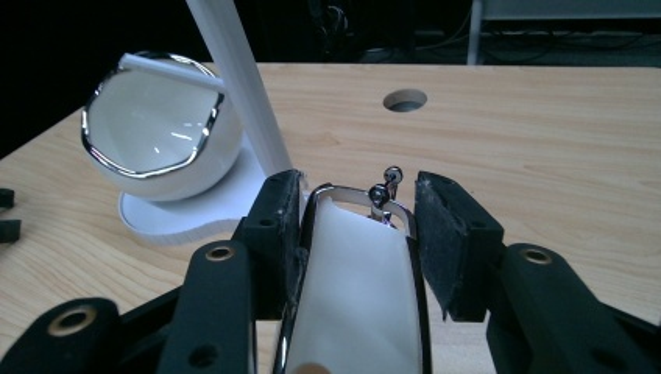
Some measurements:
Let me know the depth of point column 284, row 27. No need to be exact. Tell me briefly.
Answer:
The depth of point column 284, row 27 is 1496 millimetres.
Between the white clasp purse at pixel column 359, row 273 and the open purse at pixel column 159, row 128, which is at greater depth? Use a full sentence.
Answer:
In terms of distance to the camera, between the white clasp purse at pixel column 359, row 273 and the open purse at pixel column 159, row 128 the larger belongs to the open purse.
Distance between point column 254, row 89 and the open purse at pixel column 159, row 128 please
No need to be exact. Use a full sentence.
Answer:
The segment joining point column 254, row 89 and the open purse at pixel column 159, row 128 has a length of 206 millimetres.
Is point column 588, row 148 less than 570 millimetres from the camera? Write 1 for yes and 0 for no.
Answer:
1
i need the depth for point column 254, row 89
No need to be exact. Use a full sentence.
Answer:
The camera sees point column 254, row 89 at a depth of 185 millimetres.
